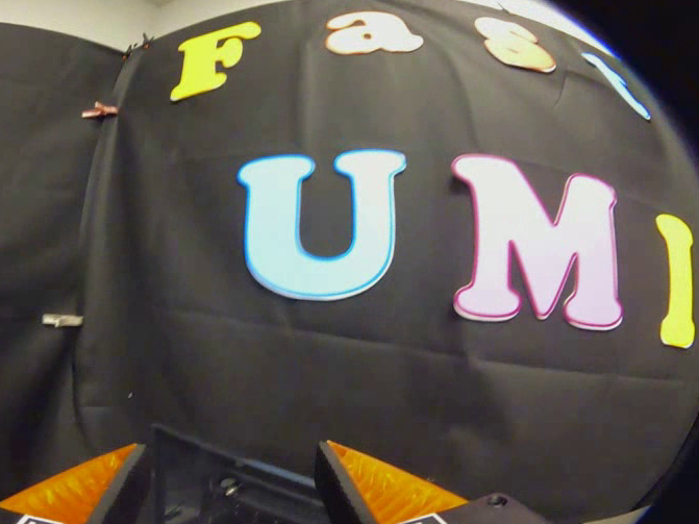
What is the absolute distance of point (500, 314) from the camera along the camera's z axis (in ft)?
1.776

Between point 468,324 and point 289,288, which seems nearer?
point 468,324

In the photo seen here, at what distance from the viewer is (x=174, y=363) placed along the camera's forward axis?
63.7 cm

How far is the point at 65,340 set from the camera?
626mm

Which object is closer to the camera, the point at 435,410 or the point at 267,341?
the point at 435,410

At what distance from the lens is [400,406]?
21.43 inches

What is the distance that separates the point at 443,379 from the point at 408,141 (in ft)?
1.609

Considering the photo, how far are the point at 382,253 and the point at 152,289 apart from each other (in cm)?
51.2

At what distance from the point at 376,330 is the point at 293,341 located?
155 mm

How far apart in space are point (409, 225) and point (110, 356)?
766 millimetres

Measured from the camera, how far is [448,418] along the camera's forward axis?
0.524 metres

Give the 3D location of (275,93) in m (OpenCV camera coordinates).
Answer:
(-0.131, -0.457, 0.697)

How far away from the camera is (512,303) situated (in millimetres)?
540

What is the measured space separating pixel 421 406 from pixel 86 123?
1.180m

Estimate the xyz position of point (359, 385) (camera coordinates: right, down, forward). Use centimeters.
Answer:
(2.8, 24.4, 56.5)

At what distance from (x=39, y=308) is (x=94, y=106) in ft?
2.400

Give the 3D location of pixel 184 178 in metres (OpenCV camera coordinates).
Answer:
(-0.361, -0.235, 0.706)

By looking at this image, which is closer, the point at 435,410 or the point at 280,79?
the point at 435,410

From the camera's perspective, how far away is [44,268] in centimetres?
59.3

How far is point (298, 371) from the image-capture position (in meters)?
0.589

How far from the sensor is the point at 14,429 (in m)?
0.435
